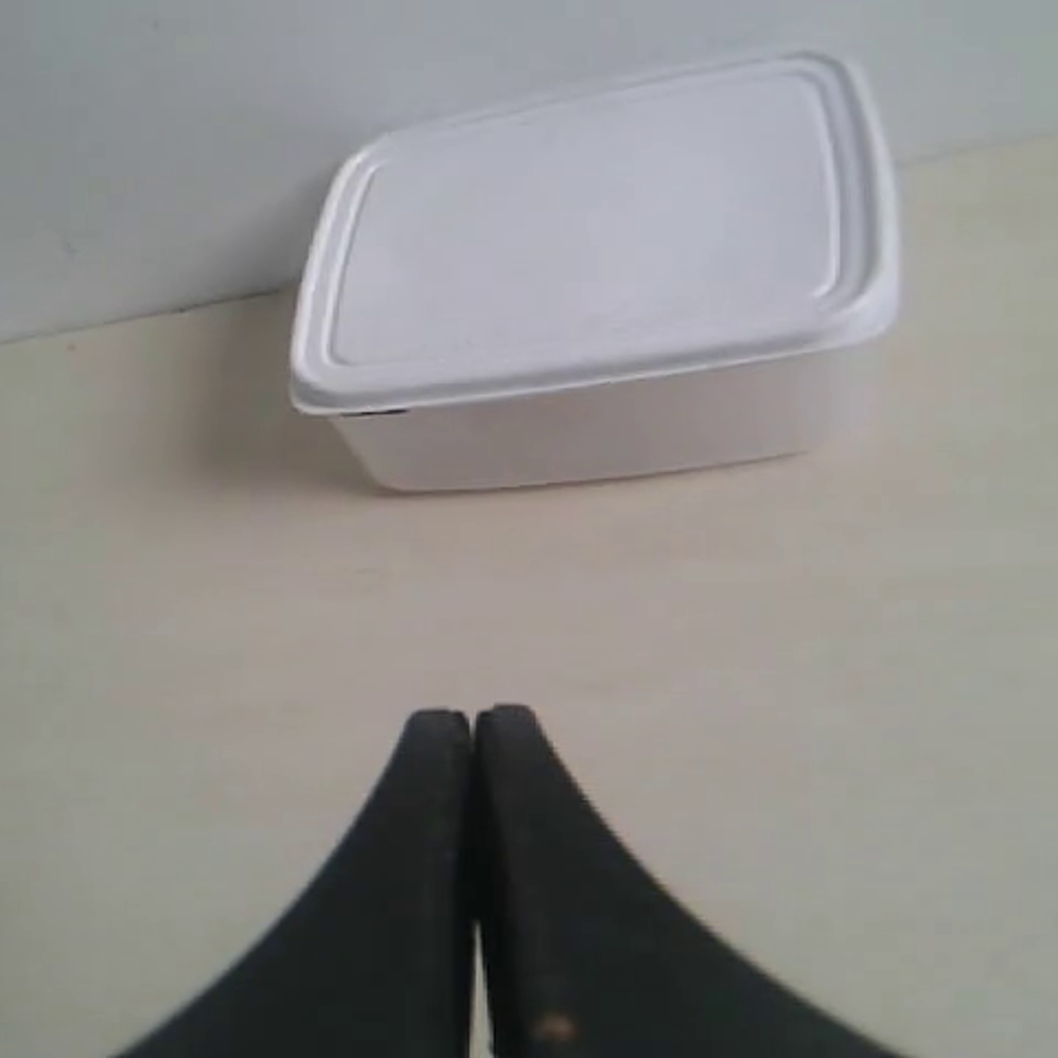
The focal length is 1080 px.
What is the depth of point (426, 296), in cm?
35.2
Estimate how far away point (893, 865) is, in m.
0.272
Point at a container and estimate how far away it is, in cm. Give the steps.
Pixel: (638, 274)
Opposite edges: (295, 327), (894, 237)
Apparent size = √((894 - 295)² + (327 - 237)²) = 606 px
True size ≈ 18.5 cm
Distance from the camera = focal length × true size / apparent size = 1080 × 18.5 / 606 = 33.0 cm
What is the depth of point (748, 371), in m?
0.304
